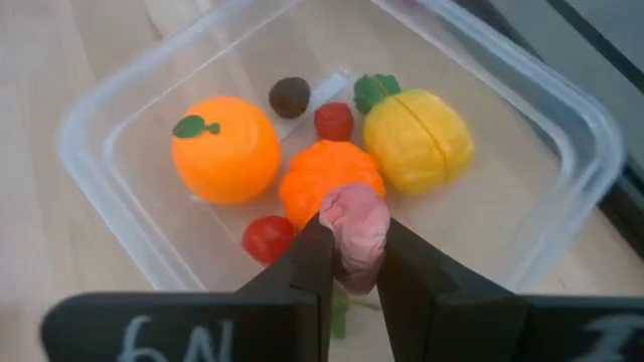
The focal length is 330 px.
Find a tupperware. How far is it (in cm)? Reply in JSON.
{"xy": [501, 219], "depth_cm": 18.5}
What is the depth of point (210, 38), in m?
0.231
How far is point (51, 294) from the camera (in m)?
0.170
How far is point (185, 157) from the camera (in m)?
0.146
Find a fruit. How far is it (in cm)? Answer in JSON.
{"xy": [224, 139], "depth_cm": 14.7}
